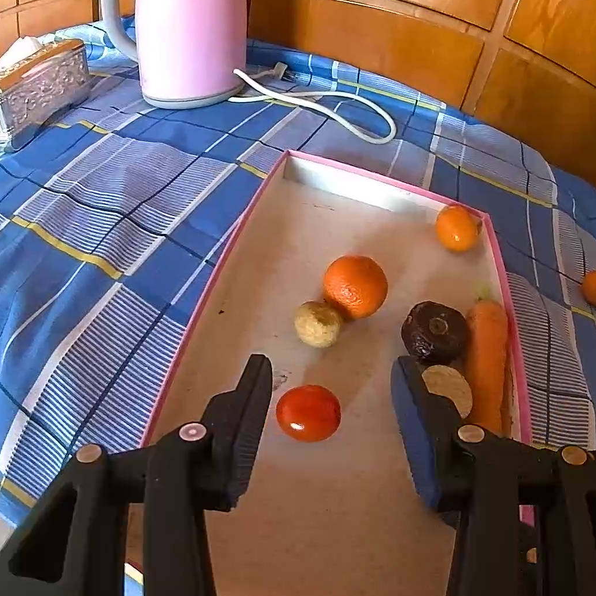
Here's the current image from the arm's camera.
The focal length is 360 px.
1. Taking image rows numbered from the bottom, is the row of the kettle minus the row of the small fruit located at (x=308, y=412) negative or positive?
Positive.
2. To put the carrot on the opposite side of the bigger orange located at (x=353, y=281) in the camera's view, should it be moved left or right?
Left.
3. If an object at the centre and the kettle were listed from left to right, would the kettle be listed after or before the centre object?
Before.
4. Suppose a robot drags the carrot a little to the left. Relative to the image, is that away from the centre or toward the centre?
Toward the centre.
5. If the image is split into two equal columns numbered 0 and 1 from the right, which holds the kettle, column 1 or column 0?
Column 1.
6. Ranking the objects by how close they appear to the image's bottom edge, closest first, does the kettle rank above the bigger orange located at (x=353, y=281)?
No.
